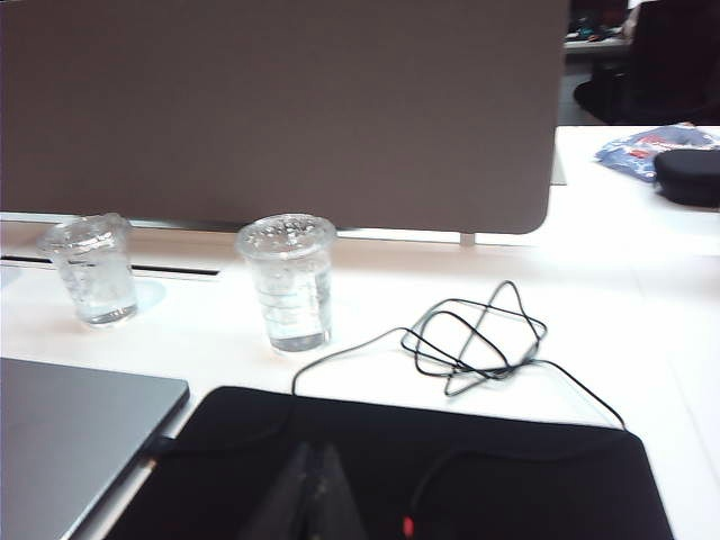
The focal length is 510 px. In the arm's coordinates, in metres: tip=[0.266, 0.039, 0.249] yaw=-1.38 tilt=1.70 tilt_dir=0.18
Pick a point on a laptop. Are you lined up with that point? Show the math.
Laptop: at (68, 439)
Where the gripper would land if it went straight down: below the image
Error right in the image: about -0.242 m
Error up in the image: about 0.240 m
Image right, in the arm's axes = (cos(yaw), sin(yaw)) = (cos(-1.38), sin(-1.38)) = (0.190, -0.982)
Image up, in the arm's axes = (-sin(yaw), cos(yaw)) = (0.982, 0.190)
Move = error right * image right + error up * image up = -0.242 * (0.190, -0.982) + 0.240 * (0.982, 0.190) = (0.190, 0.283) m
New position = tip + move = (0.266, 0.039) + (0.190, 0.283) = (0.456, 0.322) m
Length of the move = sqrt(0.190^2 + 0.283^2) = 0.341 m
Lined up (within 0.02 m)? 0.341 >= 0.02, so no
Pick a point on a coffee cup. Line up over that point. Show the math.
Coffee cup: at (289, 281)
Where the gripper would land if it went straight down: below the image
Error right in the image: about -0.073 m
Error up in the image: about 0.344 m
Image right, in the arm's axes = (cos(yaw), sin(yaw)) = (cos(-1.38), sin(-1.38)) = (0.190, -0.982)
Image up, in the arm's axes = (-sin(yaw), cos(yaw)) = (0.982, 0.190)
Move = error right * image right + error up * image up = -0.073 * (0.190, -0.982) + 0.344 * (0.982, 0.190) = (0.324, 0.137) m
New position = tip + move = (0.266, 0.039) + (0.324, 0.137) = (0.590, 0.176) m
Length of the move = sqrt(0.324^2 + 0.137^2) = 0.352 m
Already lined up (within 0.02 m)? 0.352 >= 0.02, so no
